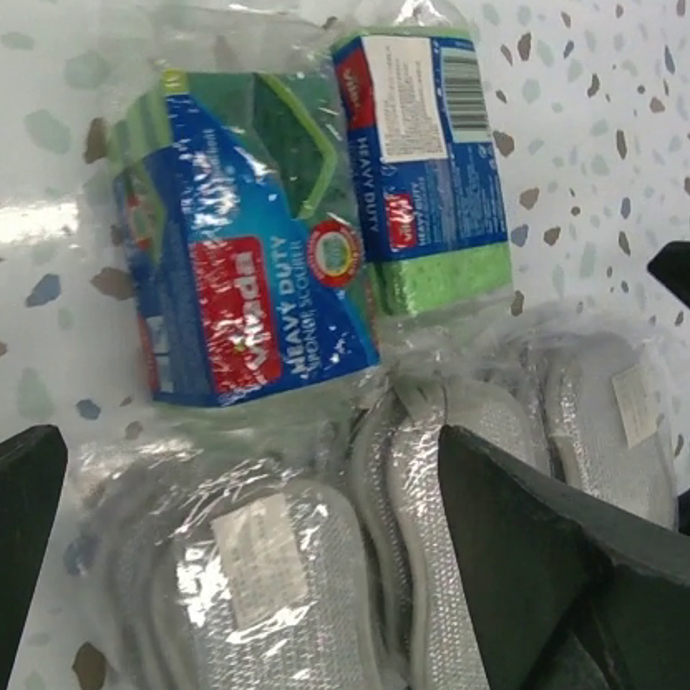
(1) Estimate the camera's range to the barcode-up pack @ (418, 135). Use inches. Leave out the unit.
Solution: 10.4
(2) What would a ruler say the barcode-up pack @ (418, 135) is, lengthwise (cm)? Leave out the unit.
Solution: 11.4
